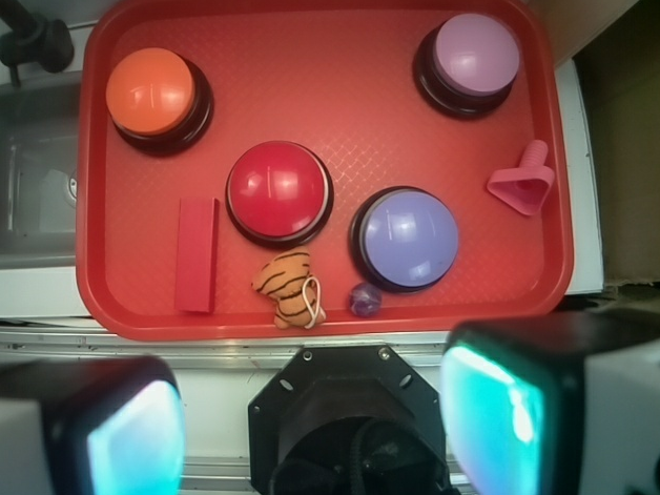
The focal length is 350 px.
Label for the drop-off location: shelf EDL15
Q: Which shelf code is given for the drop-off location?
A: EDL15
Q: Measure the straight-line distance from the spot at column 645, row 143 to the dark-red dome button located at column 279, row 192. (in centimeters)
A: ~31.2 cm.
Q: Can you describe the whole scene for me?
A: A red tray holds several round dome buttons in different colours, along with a few small objects such as a block, a toy and a ball. The tray sits beside a grey sink, and parts of the gripper with glowing fingertips show at the bottom of the view.
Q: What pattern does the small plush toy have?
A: Dark stripes on orange
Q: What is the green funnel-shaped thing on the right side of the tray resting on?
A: It's pink, not green, and rests on the tray.
